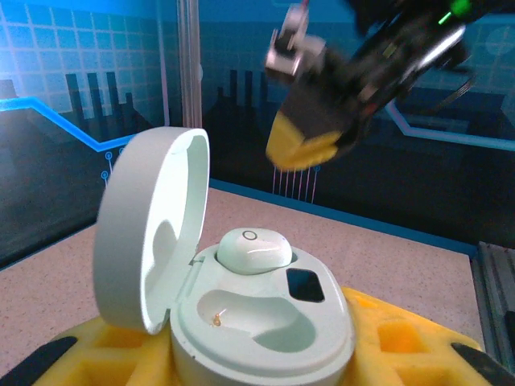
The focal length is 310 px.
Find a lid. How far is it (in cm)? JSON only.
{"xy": [125, 249], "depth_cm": 6.0}
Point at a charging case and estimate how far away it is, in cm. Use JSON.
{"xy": [274, 327], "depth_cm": 7.8}
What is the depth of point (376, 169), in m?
0.695
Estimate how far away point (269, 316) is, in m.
0.079
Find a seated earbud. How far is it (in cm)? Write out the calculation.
Position in the image: (249, 251)
Edges: (217, 251), (291, 251)
Size in pixels = 291 - 217 = 74 px
Actual size: about 2.3 cm
Distance = focal length * actual size / size in pixels = 310 * 2.3 / 74 = 9.6 cm
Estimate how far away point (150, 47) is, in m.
0.712
